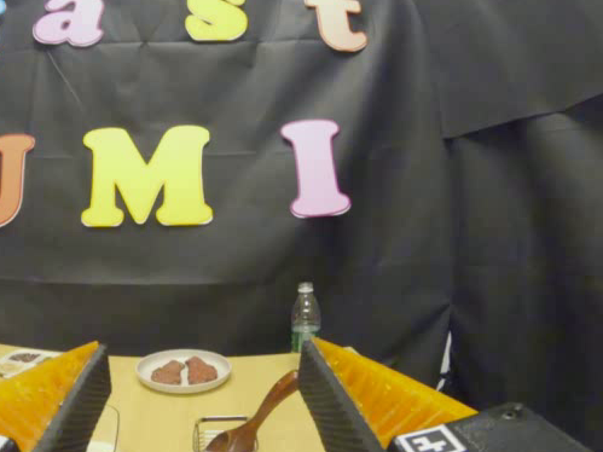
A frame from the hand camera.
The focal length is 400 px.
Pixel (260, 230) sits 1003 mm from the camera.
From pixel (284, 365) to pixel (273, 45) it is 966 mm.
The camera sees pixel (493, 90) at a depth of 901 mm.
